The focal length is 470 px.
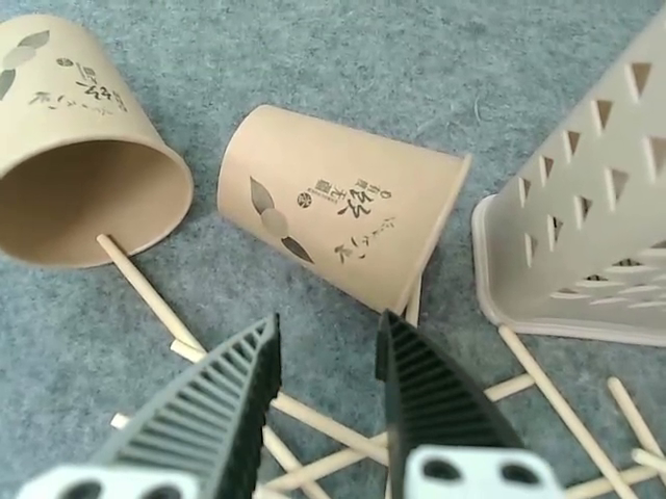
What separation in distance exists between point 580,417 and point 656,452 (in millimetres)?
33

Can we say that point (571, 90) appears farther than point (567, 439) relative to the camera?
Yes

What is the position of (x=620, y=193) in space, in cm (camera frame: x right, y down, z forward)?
(8.3, -1.7, 13.6)

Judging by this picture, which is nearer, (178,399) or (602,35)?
(178,399)

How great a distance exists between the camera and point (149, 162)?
20.8 centimetres

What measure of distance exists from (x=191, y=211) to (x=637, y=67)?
0.178 m

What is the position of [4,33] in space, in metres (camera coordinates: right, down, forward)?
(-0.127, -0.085, 0.181)

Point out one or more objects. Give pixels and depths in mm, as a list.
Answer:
- basket wall (583, 261): 154 mm

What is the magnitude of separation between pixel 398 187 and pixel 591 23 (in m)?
0.234

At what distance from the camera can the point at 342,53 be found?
0.267 meters

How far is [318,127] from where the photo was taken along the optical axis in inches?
7.08

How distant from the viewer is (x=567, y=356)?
212 mm

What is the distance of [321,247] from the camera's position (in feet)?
0.560

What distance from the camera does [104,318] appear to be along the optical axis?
0.197m

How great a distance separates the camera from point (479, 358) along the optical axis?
0.207m

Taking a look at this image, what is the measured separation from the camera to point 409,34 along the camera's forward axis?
0.278m

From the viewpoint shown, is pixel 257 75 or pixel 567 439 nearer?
pixel 567 439

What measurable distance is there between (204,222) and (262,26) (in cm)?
12.7
